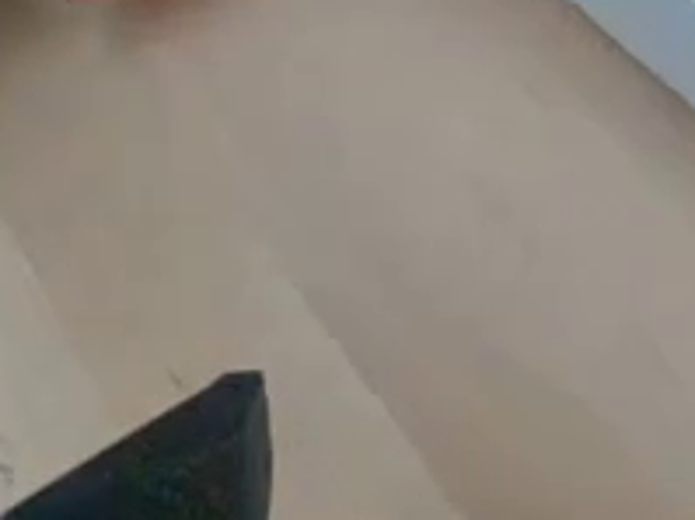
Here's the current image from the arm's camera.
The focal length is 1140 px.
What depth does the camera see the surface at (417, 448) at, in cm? The camera is 26.0 cm from the surface at (417, 448).
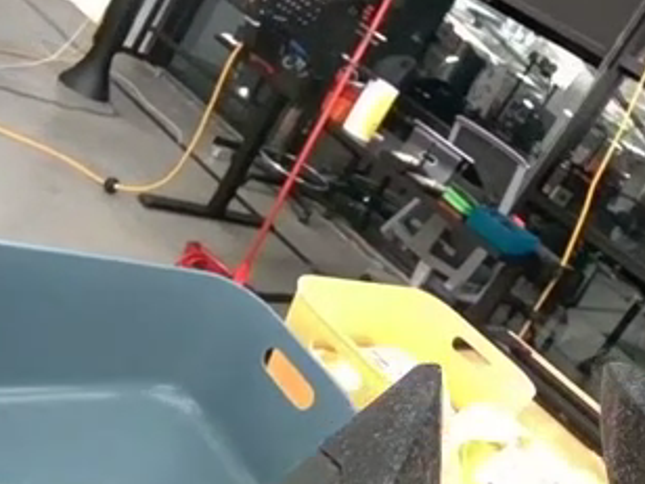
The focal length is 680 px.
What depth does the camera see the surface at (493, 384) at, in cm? The camera is 59.1 cm from the surface at (493, 384).
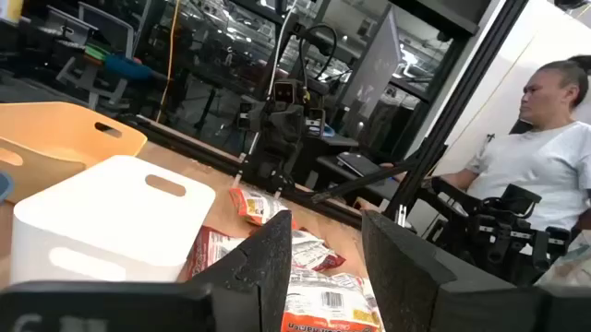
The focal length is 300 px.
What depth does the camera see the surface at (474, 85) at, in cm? The camera is 67.8 cm from the surface at (474, 85).
